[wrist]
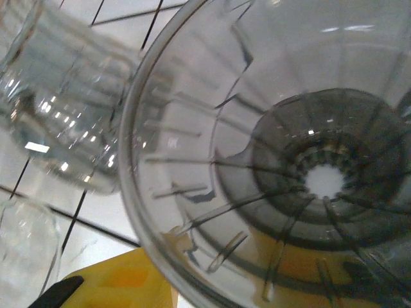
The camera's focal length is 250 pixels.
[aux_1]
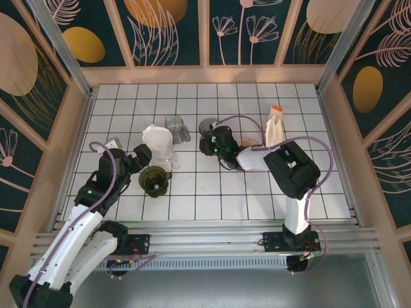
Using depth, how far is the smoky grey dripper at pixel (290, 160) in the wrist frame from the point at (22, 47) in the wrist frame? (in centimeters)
about 13.4 cm
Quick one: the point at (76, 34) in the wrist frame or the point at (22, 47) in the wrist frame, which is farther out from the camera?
the point at (76, 34) in the wrist frame
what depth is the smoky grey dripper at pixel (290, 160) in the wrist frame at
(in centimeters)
about 12.6 cm
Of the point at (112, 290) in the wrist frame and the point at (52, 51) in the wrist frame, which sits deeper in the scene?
the point at (52, 51) in the wrist frame
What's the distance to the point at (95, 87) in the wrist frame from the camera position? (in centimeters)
about 13.7 cm
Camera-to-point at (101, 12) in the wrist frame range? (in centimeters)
about 29.0 cm
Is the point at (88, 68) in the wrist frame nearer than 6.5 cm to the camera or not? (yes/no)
no
